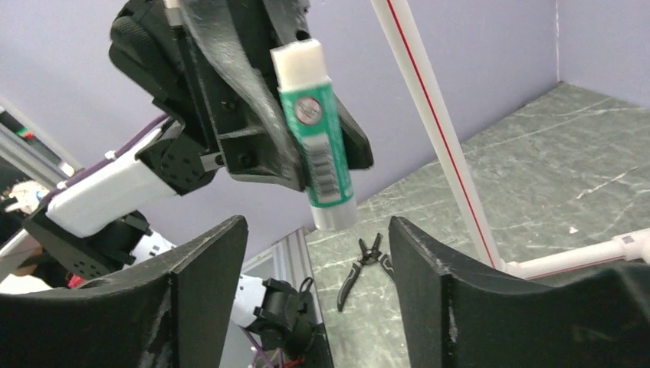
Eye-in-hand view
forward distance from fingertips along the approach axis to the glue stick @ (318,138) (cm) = 1
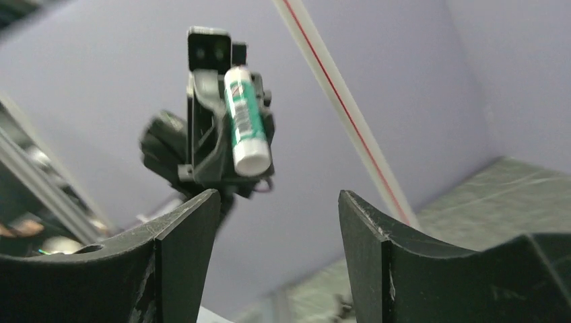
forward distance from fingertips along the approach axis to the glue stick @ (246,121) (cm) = 5
